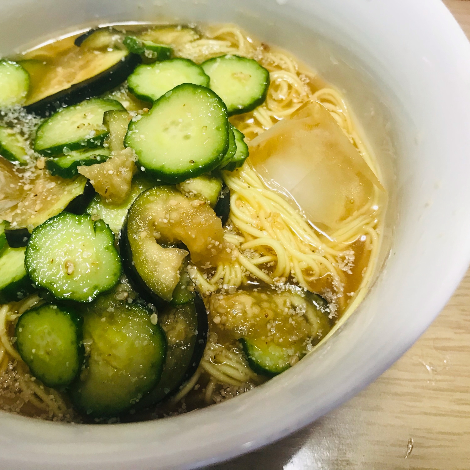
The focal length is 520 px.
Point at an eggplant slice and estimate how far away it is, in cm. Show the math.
Position in the image: (74, 75)
Opposite edges: (30, 88), (140, 57)
Size in pixels = sqrt((140 - 30)^2 + (88 - 57)^2) = 114 px
Real size ≈ 4.2 cm
Depth = focal length * real size / size in pixels = 520 * 4.2 / 114 = 19.2 cm
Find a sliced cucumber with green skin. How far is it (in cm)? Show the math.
Position in the image: (117, 357)
Opposite edges: (102, 416), (132, 303)
Size in pixels = sqrt((132 - 102)^2 + (416 - 303)^2) = 117 px
Real size ≈ 3.2 cm
Depth = focal length * real size / size in pixels = 520 * 3.2 / 117 = 14.2 cm
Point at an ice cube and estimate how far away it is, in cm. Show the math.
Position in the image: (313, 165)
Opposite edges: (272, 126), (360, 208)
Size in pixels = sqrt((360 - 272)^2 + (208 - 126)^2) = 120 px
Real size ≈ 4.0 cm
Depth = focal length * real size / size in pixels = 520 * 4.0 / 120 = 17.3 cm
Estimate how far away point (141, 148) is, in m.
0.16
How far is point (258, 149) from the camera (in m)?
0.18
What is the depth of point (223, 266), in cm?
16.5
